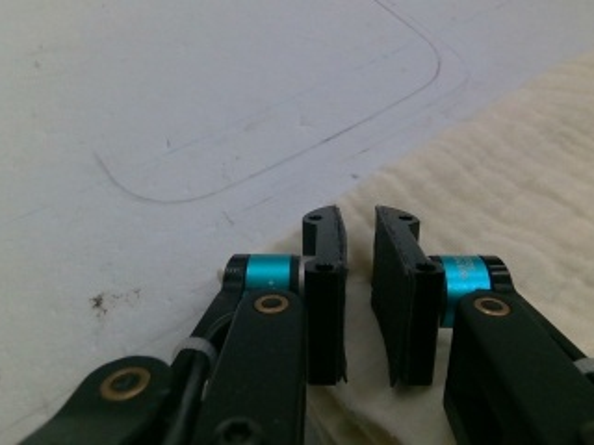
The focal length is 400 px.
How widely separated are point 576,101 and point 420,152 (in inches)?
2.99

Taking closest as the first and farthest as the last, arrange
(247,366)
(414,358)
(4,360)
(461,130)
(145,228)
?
1. (247,366)
2. (414,358)
3. (4,360)
4. (145,228)
5. (461,130)

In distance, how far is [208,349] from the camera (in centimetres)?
6.7

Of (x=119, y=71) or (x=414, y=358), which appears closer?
(x=414, y=358)

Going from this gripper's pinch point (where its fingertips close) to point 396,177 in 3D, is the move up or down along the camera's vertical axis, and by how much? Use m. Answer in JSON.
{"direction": "up", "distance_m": 0.021}

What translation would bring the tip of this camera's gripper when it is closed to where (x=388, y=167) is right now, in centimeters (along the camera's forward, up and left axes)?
(1.7, 2.5, -1.4)

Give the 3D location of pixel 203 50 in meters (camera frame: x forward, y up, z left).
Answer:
(0.172, 0.072, 0.039)

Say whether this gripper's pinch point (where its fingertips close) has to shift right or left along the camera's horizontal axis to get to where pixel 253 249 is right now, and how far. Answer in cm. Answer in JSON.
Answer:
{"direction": "left", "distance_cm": 2.8}

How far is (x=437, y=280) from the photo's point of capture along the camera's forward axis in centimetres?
7.4

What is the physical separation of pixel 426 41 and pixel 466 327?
152 millimetres

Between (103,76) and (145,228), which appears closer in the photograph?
(145,228)

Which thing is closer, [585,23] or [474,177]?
[474,177]

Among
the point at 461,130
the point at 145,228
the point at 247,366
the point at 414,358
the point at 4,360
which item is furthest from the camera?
the point at 461,130

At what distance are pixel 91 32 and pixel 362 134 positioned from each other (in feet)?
0.42

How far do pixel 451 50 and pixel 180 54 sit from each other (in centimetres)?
11.7

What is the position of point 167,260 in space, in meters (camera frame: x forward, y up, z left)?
(0.119, -0.011, 0.037)

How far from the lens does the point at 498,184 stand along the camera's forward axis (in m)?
0.13

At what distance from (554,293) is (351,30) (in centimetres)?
14.0

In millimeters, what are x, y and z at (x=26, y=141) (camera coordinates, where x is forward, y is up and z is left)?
(143, 28, 93)

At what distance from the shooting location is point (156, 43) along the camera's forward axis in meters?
0.17

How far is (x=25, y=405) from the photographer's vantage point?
98 millimetres

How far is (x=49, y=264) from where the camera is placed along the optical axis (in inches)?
4.64

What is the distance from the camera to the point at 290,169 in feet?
0.45

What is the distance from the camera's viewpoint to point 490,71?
6.57 inches

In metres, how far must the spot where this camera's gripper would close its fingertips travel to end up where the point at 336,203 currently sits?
0.01

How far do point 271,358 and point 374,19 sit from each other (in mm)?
177

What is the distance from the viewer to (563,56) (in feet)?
0.57
